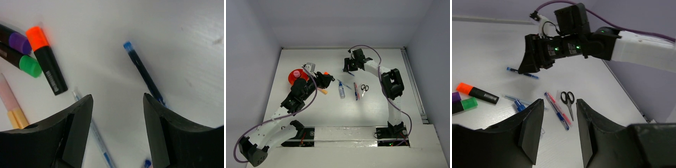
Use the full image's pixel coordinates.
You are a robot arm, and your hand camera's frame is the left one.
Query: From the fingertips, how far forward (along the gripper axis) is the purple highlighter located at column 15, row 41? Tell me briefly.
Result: About 0.111 meters, forward only.
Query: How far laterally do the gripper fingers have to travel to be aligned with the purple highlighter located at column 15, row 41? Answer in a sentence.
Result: It's 0.162 meters left.
